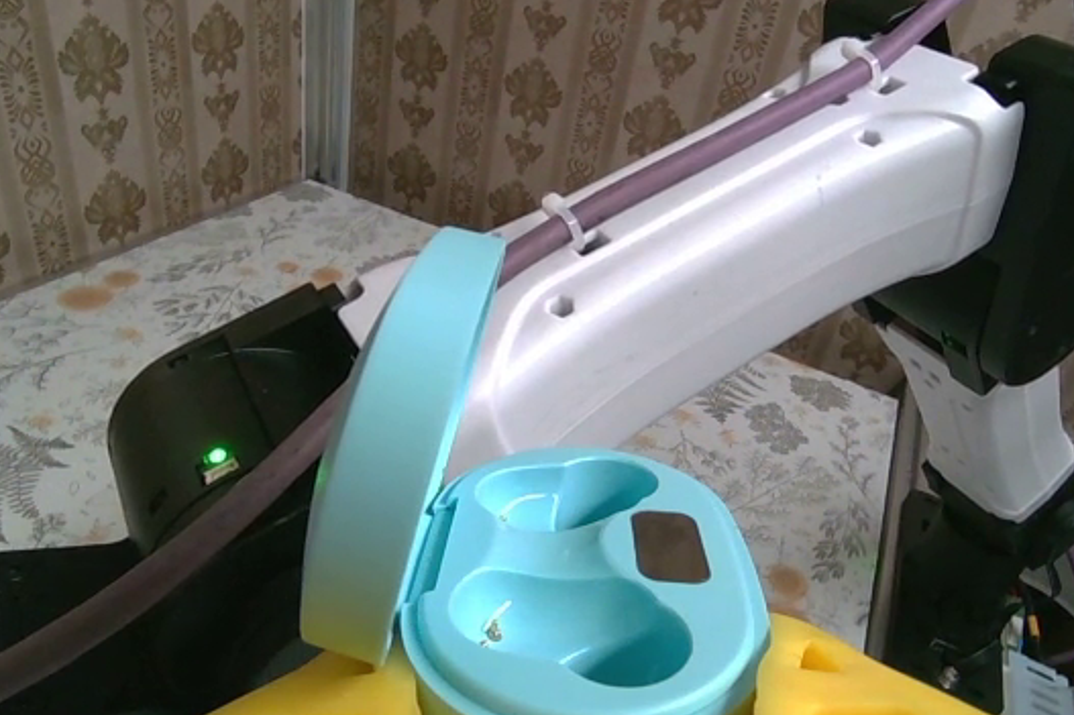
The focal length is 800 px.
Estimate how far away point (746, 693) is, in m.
0.075
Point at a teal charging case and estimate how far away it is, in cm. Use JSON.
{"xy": [569, 593], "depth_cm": 8.7}
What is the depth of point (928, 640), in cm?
51.0
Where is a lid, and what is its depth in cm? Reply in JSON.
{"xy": [406, 388], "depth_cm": 6.5}
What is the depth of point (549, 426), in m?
0.180
